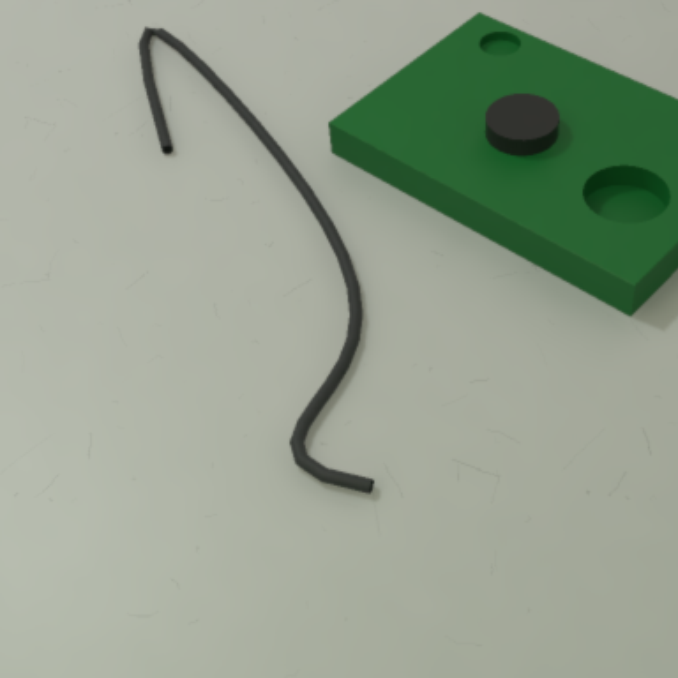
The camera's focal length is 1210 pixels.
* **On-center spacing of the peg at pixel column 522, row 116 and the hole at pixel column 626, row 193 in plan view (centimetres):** 6.4 cm
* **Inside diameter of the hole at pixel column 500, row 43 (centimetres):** 2.2 cm
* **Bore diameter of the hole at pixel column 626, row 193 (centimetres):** 3.9 cm
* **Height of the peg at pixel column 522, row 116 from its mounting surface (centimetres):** 1.0 cm
